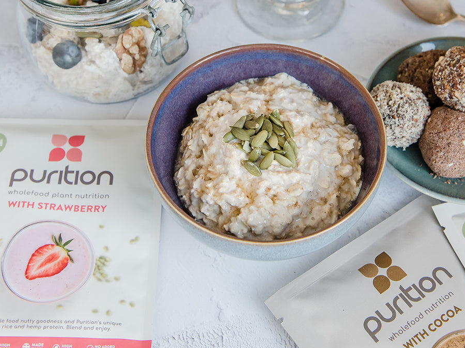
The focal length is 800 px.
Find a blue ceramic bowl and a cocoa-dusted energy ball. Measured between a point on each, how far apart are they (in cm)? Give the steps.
Blue ceramic bowl: at (247, 68), depth ≈ 46.5 cm
Cocoa-dusted energy ball: at (457, 143), depth ≈ 43.7 cm
Gap across the image ≈ 12.2 cm
Depth gap = 46.5 - 43.7 = 2.8 cm
Straight-line distance = √(gap across the image² + depth gap²) = √(12.2² + 2.8²) = 12.5 cm
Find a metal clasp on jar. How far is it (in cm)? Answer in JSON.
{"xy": [163, 28], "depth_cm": 46.7}
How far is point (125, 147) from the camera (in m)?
0.479
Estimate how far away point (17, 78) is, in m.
0.518
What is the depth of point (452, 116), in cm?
44.5
